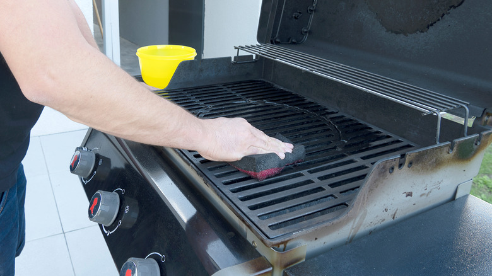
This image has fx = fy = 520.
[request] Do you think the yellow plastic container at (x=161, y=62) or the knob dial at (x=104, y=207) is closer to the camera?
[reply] The knob dial.
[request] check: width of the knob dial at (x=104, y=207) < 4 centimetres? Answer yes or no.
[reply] No.
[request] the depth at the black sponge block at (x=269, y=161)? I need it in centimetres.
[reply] ~82.1 centimetres.
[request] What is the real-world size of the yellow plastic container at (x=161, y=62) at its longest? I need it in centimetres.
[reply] ~17.2 centimetres.
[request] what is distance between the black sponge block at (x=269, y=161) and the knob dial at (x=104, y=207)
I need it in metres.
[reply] ~0.303 metres.
